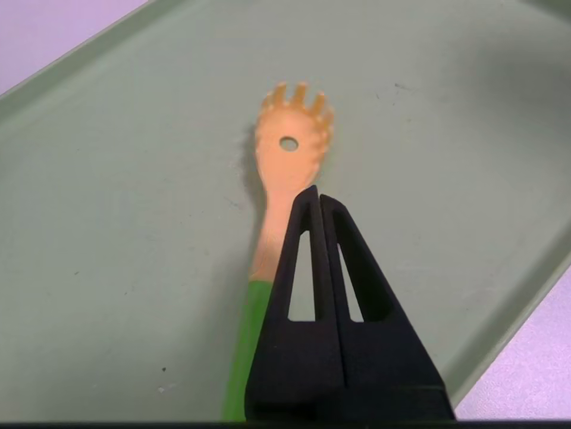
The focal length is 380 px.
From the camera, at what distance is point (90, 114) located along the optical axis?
0.716 ft

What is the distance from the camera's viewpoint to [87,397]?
15.3 cm

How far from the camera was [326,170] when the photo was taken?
19.0 cm

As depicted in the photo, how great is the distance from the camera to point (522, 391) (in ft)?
0.474

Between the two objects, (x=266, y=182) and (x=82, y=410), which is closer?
(x=82, y=410)

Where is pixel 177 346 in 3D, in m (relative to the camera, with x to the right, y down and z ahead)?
(-0.045, 0.055, 0.159)

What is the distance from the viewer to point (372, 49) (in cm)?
22.3

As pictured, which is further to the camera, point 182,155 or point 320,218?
point 182,155

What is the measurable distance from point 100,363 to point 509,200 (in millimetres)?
194

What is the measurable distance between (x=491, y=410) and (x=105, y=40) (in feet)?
0.916

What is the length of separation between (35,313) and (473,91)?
0.793 feet

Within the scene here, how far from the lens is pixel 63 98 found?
0.739ft

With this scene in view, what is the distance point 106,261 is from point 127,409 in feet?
0.213

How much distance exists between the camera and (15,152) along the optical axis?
0.211m

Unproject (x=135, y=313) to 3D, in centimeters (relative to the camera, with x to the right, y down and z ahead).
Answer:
(-6.5, 4.3, 16.6)

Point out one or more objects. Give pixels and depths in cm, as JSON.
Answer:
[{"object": "yellow slotted pasta spoon", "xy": [288, 143], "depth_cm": 20.6}]

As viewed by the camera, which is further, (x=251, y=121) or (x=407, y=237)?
(x=251, y=121)

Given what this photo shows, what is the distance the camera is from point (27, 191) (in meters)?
0.199
